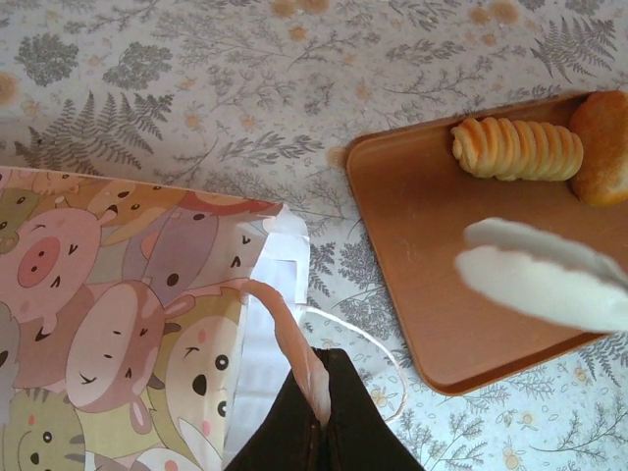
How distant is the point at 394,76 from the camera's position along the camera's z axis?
45.3 cm

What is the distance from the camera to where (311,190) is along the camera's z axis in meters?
0.397

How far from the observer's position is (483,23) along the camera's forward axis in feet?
1.631

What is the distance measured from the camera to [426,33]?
1.567 feet

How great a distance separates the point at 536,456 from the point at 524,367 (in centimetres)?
8.2

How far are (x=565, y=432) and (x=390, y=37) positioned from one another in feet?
1.544

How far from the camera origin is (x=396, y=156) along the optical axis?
1.378 ft

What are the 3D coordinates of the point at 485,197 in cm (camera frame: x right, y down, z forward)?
(18.8, -4.1, 42.1)

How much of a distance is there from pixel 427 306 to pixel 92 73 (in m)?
0.419

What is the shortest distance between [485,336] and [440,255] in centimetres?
9.0

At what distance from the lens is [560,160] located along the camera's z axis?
40.5 cm

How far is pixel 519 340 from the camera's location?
0.383 meters

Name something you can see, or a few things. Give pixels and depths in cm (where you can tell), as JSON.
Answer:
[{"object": "round bun", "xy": [601, 147], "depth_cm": 41.2}, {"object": "ridged roll", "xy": [518, 147], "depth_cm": 39.7}, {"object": "bag", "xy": [118, 314]}, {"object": "tray", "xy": [422, 245], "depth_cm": 39.5}, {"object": "leaf-printed cloth", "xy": [196, 98], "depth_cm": 40.6}]

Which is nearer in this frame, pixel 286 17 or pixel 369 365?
pixel 369 365

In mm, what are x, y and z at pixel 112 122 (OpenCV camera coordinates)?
(-205, -114, 384)

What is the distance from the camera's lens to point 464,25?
0.491 metres

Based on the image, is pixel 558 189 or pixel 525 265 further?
pixel 558 189
